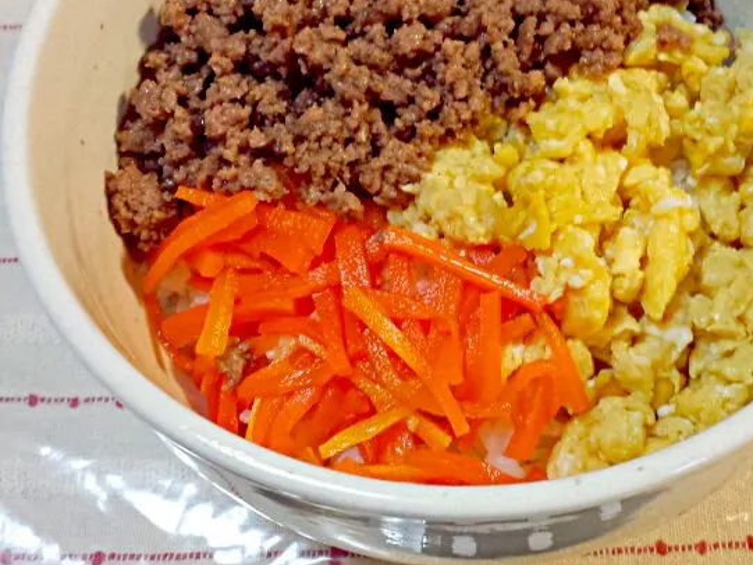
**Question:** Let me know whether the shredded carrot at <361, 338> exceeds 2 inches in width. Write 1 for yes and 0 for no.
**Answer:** 0

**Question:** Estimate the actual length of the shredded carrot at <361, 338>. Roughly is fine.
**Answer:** 3 inches

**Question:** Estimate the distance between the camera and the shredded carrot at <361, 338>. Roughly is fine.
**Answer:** 10 inches

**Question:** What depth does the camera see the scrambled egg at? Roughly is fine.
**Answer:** 10 inches

